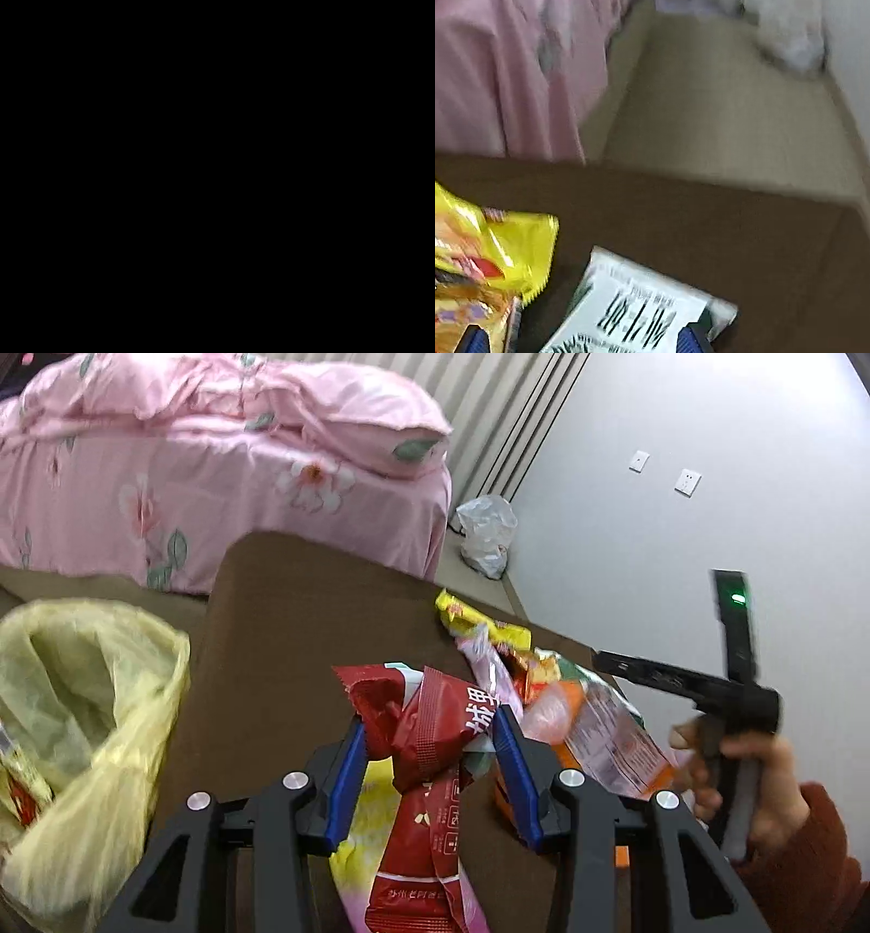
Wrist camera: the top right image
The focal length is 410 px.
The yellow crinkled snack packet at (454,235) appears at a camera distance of 21 cm.
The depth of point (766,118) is 127 cm.
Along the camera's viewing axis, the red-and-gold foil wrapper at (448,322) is 16 cm out.
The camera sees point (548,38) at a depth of 42 cm.
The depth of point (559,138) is 46 cm.
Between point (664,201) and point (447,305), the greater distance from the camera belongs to point (664,201).
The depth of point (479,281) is 19 cm.
